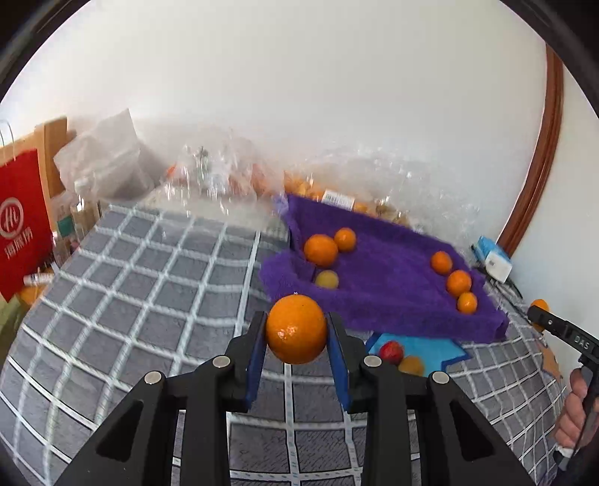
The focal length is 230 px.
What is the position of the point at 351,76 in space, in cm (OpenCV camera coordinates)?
(11.6, -37.8, 35.5)

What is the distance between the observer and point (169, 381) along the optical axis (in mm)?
67

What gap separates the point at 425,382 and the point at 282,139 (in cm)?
48.5

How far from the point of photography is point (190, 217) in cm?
26.6

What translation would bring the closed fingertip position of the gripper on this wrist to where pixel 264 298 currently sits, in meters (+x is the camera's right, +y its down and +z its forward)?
(-0.028, 0.002, 0.078)

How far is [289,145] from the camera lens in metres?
0.45

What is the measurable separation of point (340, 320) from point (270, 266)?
105 millimetres

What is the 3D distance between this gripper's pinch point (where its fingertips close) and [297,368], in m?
0.06

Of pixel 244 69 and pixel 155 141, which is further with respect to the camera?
pixel 155 141

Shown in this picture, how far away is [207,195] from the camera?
29.1 cm

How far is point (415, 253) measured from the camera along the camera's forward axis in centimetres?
37.1

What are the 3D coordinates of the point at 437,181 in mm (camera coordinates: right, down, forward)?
(354, -194, 475)

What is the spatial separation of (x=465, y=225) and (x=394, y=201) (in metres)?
0.21

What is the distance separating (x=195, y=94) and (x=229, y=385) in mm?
543

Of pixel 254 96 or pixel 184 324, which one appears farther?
pixel 254 96

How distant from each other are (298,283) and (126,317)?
0.15 metres

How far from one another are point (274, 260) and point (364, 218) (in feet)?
0.71

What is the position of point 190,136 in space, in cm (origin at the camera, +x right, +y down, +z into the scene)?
(-23.7, -27.7, 42.8)

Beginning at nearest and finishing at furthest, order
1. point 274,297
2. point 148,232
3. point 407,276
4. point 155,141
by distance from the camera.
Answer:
point 274,297 < point 148,232 < point 407,276 < point 155,141

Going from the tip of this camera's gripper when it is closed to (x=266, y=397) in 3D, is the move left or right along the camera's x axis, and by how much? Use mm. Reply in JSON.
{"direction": "left", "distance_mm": 20}

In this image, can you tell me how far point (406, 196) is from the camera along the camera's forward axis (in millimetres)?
444

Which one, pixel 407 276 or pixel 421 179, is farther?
pixel 421 179

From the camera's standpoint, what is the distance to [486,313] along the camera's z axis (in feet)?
0.83

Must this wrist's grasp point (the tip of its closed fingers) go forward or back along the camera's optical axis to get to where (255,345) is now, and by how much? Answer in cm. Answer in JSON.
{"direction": "back", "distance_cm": 4.2}

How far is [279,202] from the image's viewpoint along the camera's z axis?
287 millimetres

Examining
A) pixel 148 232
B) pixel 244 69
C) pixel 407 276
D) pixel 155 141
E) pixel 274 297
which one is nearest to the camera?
pixel 274 297

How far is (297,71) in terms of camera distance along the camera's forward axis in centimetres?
35.4
